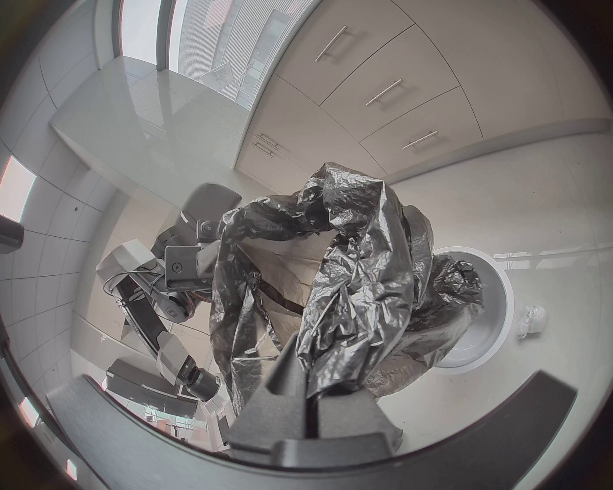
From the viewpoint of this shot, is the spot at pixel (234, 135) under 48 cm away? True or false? False.
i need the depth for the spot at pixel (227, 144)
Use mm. 1082 mm.
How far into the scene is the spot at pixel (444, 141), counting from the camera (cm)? 44 cm.
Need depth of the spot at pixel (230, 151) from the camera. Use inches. 43 in.
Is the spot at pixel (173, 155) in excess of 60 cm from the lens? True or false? True.
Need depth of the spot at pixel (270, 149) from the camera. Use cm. 85 cm.
